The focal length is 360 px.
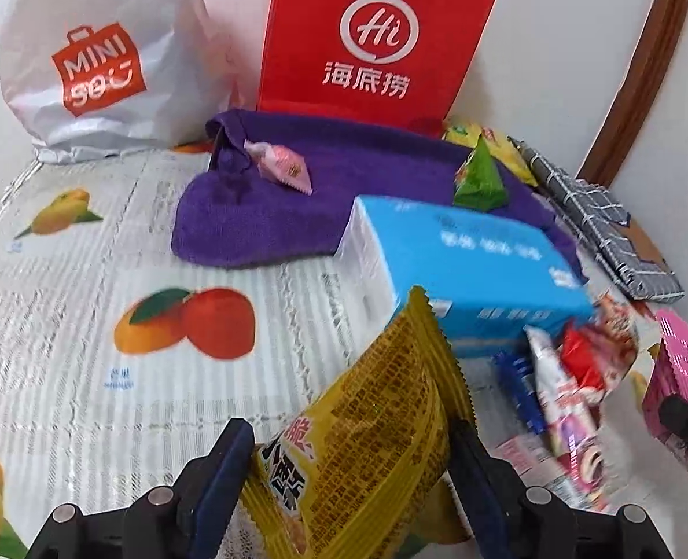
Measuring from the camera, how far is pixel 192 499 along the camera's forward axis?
6.3cm

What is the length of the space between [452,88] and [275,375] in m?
0.380

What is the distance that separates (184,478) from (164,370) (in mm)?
104

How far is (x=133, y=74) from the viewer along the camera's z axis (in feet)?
0.824

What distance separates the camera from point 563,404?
0.157 meters

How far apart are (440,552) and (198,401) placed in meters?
0.133

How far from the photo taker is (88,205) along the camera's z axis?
0.792ft

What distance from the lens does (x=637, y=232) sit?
486mm

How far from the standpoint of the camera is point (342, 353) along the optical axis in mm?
193

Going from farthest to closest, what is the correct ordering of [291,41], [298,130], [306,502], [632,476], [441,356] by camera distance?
1. [298,130]
2. [291,41]
3. [632,476]
4. [441,356]
5. [306,502]

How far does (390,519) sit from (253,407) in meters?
0.103

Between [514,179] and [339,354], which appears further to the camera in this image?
[514,179]

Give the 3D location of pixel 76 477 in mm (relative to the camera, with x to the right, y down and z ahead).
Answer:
(-123, 83, 107)

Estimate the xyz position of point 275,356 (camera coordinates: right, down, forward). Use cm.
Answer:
(-3.7, 4.0, 18.2)

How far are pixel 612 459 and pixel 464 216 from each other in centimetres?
19.8

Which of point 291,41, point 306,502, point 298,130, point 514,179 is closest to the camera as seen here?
point 306,502

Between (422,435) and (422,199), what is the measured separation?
295 mm

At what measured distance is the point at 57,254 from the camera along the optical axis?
0.646ft

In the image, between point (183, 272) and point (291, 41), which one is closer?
point (183, 272)

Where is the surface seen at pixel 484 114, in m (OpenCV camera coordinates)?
(0.237, -0.292, 0.535)

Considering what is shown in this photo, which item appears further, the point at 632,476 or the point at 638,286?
the point at 638,286

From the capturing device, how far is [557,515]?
5.4cm

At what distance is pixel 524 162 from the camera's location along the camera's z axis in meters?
0.489
